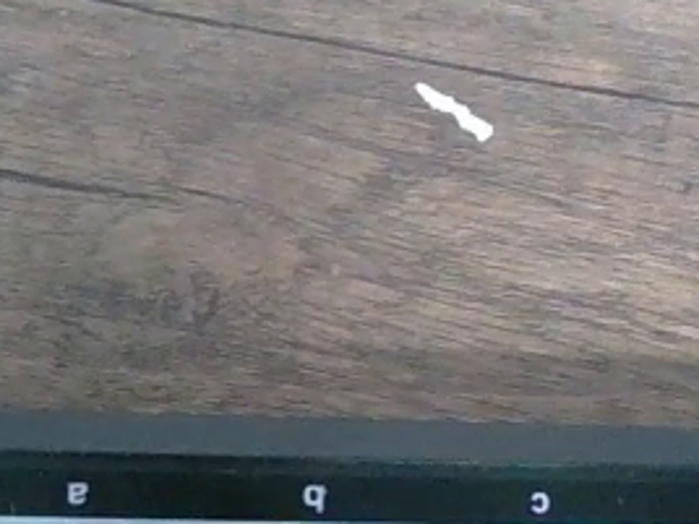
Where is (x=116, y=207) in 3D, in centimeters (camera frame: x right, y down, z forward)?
(-3.7, -0.9, 16.1)

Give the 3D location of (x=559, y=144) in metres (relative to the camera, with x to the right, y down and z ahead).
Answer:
(0.035, -0.020, 0.176)

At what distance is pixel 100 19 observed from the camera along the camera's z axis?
168 millimetres

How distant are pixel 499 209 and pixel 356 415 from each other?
0.042 metres

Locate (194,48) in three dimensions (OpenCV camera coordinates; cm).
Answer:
(-2.6, -3.5, 17.0)

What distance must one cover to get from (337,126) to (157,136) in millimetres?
29

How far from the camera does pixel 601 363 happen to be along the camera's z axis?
0.167 meters

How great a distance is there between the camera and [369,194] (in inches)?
6.62

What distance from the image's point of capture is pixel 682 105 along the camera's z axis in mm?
182

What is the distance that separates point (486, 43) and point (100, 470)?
0.097 m

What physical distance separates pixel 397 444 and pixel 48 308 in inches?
2.26

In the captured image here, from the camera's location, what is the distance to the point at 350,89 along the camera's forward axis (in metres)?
0.172

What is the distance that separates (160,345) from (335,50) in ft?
0.190

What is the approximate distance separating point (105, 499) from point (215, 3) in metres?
0.085

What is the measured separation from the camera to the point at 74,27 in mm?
167

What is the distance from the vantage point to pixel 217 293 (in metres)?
0.160

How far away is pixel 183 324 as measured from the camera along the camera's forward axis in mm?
157

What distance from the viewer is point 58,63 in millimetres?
165
